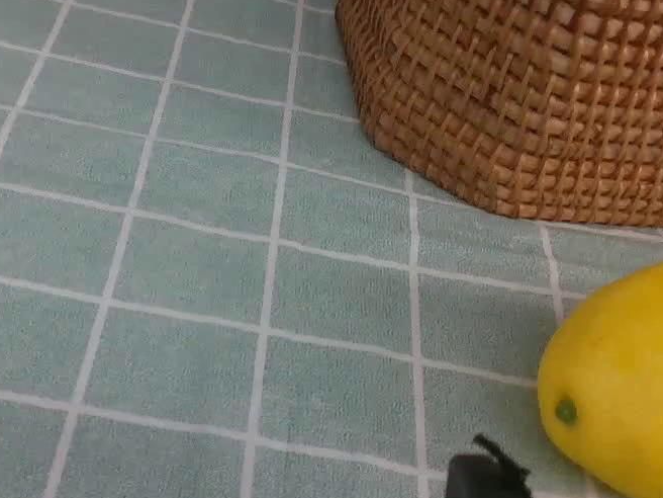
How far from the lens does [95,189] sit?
0.293 meters

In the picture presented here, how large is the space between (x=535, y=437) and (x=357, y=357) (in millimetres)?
54

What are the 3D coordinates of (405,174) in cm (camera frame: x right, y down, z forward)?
(2.7, -2.7, 34.0)

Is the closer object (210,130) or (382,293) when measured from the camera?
(382,293)

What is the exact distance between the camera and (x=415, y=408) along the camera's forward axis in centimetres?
25.8

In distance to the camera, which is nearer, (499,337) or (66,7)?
(499,337)

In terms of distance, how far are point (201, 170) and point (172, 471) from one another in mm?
122

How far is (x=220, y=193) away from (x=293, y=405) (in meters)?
0.089

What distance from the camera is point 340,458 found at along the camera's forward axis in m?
0.239

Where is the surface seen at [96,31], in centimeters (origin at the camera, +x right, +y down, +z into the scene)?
(-9.3, -8.7, 36.1)

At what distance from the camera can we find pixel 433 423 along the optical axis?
0.839 feet

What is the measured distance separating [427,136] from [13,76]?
0.151m

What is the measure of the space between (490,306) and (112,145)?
138mm

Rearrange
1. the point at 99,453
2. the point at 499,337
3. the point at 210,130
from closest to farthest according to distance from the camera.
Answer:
the point at 99,453
the point at 499,337
the point at 210,130

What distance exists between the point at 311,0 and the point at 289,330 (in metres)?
0.202

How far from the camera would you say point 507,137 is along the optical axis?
31.5cm

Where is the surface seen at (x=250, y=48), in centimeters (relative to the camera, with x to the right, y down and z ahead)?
(-3.4, -8.3, 37.9)

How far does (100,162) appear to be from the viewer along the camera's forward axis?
0.996 feet

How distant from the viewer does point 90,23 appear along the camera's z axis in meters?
0.364

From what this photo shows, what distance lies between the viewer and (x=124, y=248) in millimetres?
277

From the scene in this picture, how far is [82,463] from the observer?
218mm

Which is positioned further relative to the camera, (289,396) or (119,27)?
(119,27)

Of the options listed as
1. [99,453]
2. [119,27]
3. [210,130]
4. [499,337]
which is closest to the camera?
[99,453]
